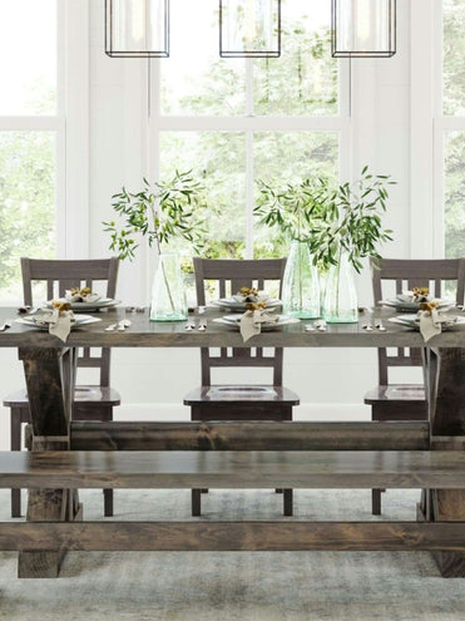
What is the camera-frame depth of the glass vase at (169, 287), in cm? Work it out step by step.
Opposite edges: (169, 252), (169, 322)
Real size parallel to the image plane ≈ 23.2 cm
Size in pixels = 322 − 252 = 70 px
Focal length ≈ 1150 px
Depth = focal length × real size / size in pixels = 1150 × 23.2 / 70 = 381.1 cm
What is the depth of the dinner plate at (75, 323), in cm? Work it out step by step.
Opposite edges: (15, 322), (99, 321)
Real size parallel to the image plane ≈ 26.9 cm
Size in pixels = √((99 − 15)² + (322 − 321)²) = 84 px
Depth = focal length × real size / size in pixels = 1150 × 26.9 / 84 = 368.3 cm
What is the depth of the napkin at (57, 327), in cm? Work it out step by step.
Opposite edges: (64, 309), (64, 342)
Real size parallel to the image plane ≈ 10.2 cm
Size in pixels = 342 − 309 = 33 px
Depth = focal length × real size / size in pixels = 1150 × 10.2 / 33 = 355.5 cm
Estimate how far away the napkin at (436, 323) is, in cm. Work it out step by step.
Opposite edges: (418, 316), (456, 316)
Real size parallel to the image plane ≈ 11.7 cm
Size in pixels = 456 − 418 = 38 px
Depth = focal length × real size / size in pixels = 1150 × 11.7 / 38 = 354.1 cm
